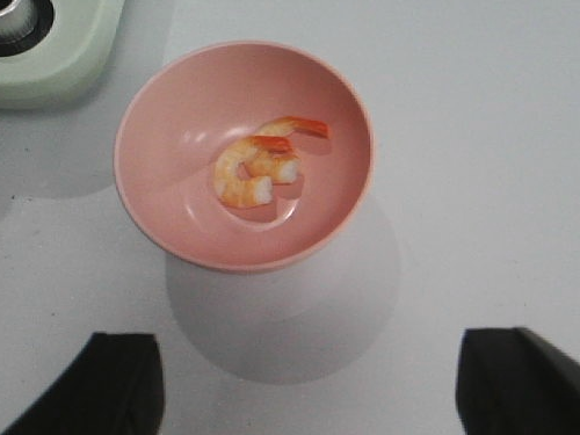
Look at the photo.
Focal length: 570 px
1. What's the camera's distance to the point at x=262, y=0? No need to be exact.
about 41 centimeters
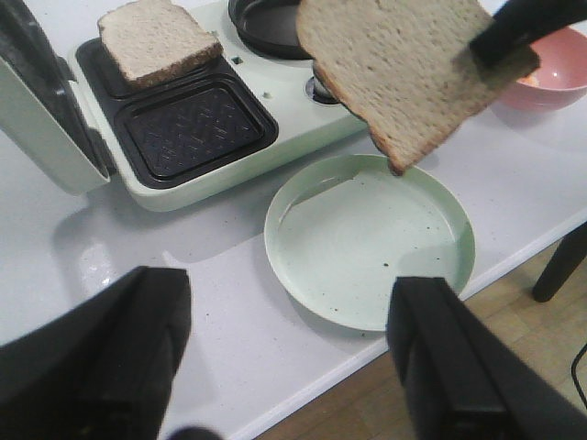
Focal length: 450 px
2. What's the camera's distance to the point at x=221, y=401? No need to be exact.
about 34 centimeters
